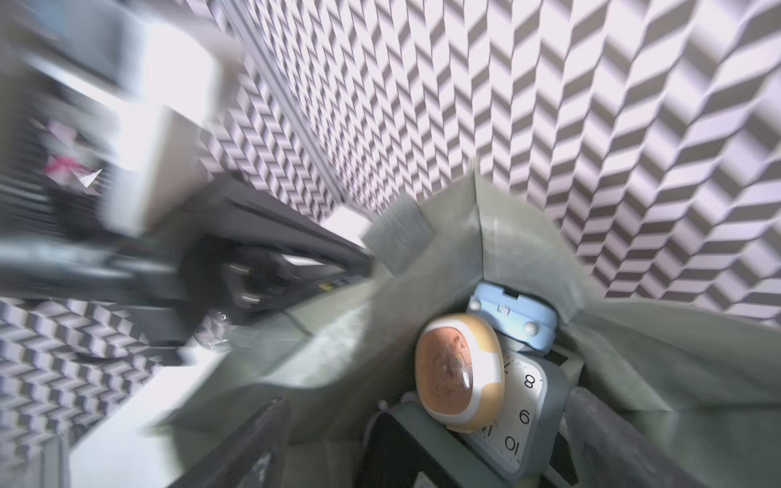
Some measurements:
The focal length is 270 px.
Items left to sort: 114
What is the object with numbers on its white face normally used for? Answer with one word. Timekeeping
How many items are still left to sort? 114 items
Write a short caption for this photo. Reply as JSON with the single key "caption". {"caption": "A robot gripper beside an open fabric container holding a clock and other small objects"}
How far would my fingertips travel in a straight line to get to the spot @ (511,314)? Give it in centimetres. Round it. Roughly 13 centimeters
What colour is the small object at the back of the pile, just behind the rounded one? Light blue
